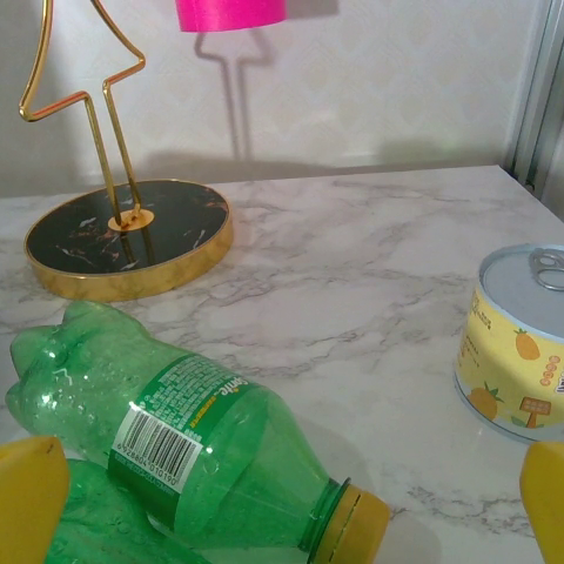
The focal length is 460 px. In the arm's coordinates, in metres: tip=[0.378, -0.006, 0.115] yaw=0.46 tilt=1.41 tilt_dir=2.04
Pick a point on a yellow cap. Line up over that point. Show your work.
Yellow cap: pixel (353, 528)
Spot straight below the gripper: below the image
Offset right in the image: about 0.016 m
Offset up in the image: about 0.024 m
Image right, in the arm's axes = (cos(yaw), sin(yaw)) = (cos(0.46), sin(0.46)) = (0.896, 0.444)
Image up, in the arm's axes = (-sin(yaw), cos(yaw)) = (-0.444, 0.896)
Move = offset right * image right + offset up * image up = 0.016 * (0.896, 0.444) + 0.024 * (-0.444, 0.896) = (0.004, 0.029) m
Target = tip + move = (0.378, -0.006) + (0.004, 0.029) = (0.382, 0.023) m
Length of the move = sqrt(0.004^2 + 0.029^2) = 0.029 m
Lined up already (within 0.02 m)? 0.029 >= 0.02, so no
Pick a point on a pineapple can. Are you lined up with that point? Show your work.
Pineapple can: pixel (556, 341)
Spot straight below the gripper: below the image
Offset right in the image: about 0.100 m
Offset up in the image: about 0.081 m
Image right, in the arm's axes = (cos(yaw), sin(yaw)) = (cos(0.46), sin(0.46)) = (0.896, 0.444)
Image up, in the arm's axes = (-sin(yaw), cos(yaw)) = (-0.444, 0.896)
Move = offset right * image right + offset up * image up = 0.100 * (0.896, 0.444) + 0.081 * (-0.444, 0.896) = (0.054, 0.117) m
Target = tip + move = (0.378, -0.006) + (0.054, 0.117) = (0.432, 0.111) m
Length of the move = sqrt(0.054^2 + 0.117^2) = 0.129 m
Lined up (within 0.02 m)? 0.129 >= 0.02, so no
